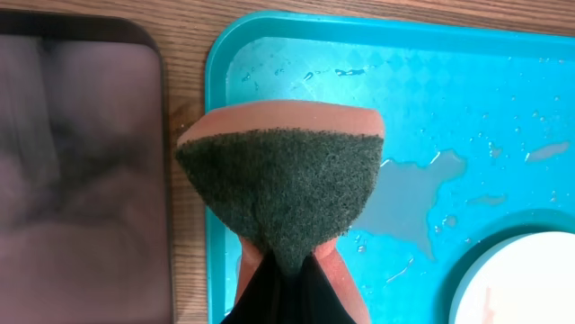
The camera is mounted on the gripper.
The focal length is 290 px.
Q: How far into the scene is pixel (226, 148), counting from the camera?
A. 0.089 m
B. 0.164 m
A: A
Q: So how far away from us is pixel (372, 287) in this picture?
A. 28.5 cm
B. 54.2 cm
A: A
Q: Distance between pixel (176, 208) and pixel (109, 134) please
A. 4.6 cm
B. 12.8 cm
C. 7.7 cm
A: C
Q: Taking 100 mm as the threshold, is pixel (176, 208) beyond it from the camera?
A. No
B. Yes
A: B
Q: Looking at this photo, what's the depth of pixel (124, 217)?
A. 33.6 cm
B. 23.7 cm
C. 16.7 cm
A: B
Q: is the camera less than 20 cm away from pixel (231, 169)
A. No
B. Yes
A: B
